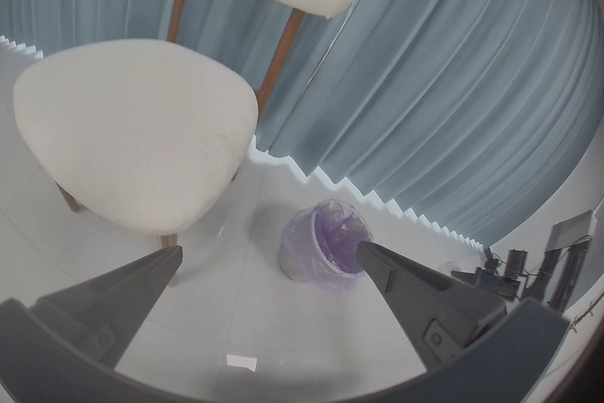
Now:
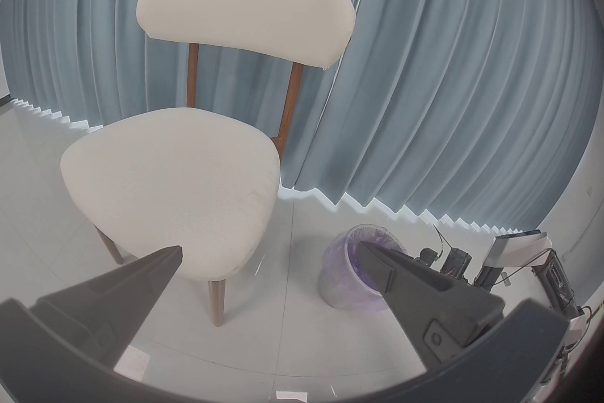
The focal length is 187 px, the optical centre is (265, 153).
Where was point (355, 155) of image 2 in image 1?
[336, 130]
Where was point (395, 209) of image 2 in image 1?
[364, 193]
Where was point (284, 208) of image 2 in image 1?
[254, 173]
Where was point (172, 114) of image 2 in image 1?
[147, 45]
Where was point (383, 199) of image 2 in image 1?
[354, 180]
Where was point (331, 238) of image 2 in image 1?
[298, 210]
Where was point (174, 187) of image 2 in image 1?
[128, 117]
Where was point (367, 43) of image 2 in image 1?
[373, 17]
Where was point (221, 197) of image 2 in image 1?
[183, 136]
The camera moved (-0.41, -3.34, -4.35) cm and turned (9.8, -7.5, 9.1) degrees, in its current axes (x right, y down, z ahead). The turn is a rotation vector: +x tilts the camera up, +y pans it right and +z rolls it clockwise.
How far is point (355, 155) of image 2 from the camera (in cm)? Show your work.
Match in image 1: (336, 130)
Lens distortion: small
Without the rotation = (336, 130) rotated by (-9.8, 7.5, -9.1) degrees = (362, 148)
Parallax in x = 362 - 355 = 7 px, too small to triangulate
Depth by eye ~ 73.2 cm
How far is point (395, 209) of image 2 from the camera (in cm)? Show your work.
Match in image 1: (364, 193)
Lens distortion: too large to triangulate
Depth by eye ~ 88.1 cm
